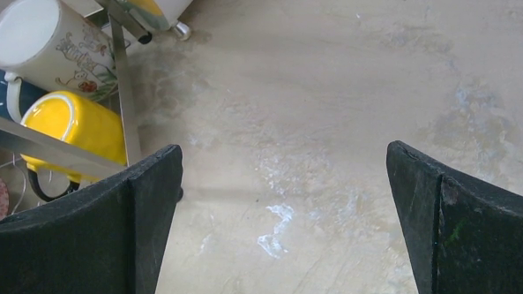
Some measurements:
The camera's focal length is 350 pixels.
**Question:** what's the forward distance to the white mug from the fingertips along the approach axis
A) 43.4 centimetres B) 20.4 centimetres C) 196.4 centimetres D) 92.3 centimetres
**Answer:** B)

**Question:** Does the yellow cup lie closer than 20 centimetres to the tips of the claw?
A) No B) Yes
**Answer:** A)

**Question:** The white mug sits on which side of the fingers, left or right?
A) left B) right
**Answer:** A)

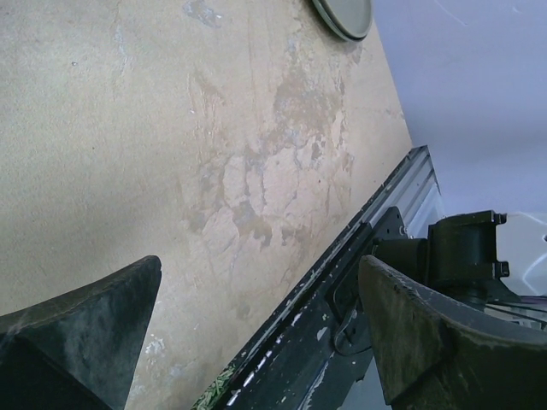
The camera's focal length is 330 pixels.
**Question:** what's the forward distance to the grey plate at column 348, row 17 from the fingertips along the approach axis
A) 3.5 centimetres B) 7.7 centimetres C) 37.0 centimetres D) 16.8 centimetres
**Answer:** C)

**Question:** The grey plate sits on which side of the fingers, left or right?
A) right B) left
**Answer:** A)

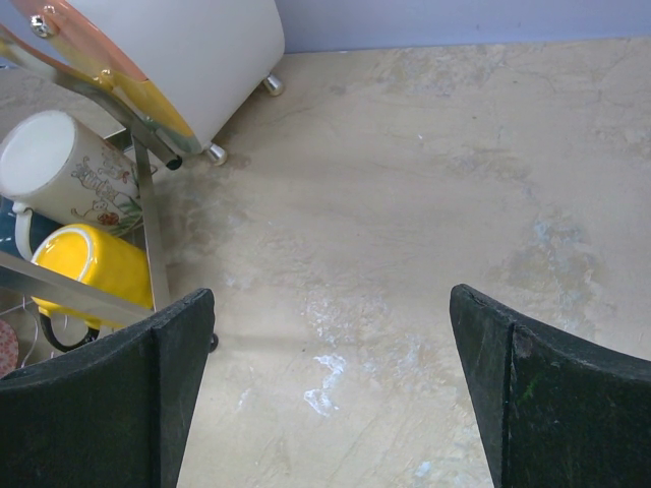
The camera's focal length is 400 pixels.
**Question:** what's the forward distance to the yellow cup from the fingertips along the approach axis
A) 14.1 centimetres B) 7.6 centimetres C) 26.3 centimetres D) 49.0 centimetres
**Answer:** A)

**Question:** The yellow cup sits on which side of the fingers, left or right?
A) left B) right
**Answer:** A)

